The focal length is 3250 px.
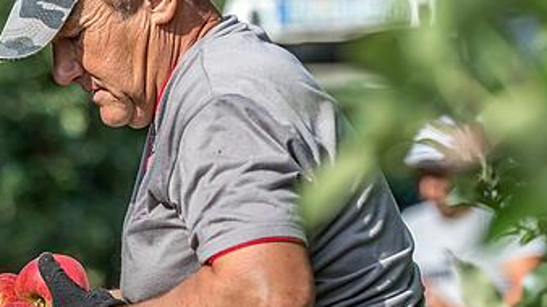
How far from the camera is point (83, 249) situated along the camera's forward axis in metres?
18.9

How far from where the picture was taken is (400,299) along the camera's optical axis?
443 centimetres

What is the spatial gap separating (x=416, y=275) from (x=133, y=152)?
15646 millimetres

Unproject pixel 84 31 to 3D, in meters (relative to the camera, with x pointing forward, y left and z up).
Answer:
(4.79, 0.28, 0.18)

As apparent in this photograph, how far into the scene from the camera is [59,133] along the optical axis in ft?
63.7

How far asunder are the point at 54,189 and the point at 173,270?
1516 cm

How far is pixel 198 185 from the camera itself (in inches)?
160

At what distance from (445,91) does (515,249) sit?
730cm

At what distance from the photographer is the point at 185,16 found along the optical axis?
4.75 meters

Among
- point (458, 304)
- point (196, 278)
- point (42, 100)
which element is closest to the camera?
point (196, 278)

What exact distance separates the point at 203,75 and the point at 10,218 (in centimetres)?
1407

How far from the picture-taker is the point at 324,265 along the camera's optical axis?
14.0ft

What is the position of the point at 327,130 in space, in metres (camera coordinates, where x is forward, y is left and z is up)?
(4.22, -0.07, 0.03)

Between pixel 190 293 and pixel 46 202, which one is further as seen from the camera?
pixel 46 202

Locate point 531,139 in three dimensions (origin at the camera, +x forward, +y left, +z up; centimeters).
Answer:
(150, -12, 1)

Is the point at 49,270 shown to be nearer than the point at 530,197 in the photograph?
No

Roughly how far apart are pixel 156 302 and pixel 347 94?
2.51 metres

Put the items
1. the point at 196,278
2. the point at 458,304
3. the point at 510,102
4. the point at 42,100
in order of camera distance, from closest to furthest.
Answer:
1. the point at 510,102
2. the point at 196,278
3. the point at 458,304
4. the point at 42,100

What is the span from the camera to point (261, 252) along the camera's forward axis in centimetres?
388

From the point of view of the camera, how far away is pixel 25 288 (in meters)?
4.94

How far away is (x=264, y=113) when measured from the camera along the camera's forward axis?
409cm

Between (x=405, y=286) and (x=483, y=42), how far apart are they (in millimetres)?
2900

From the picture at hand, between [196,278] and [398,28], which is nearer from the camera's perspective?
[398,28]
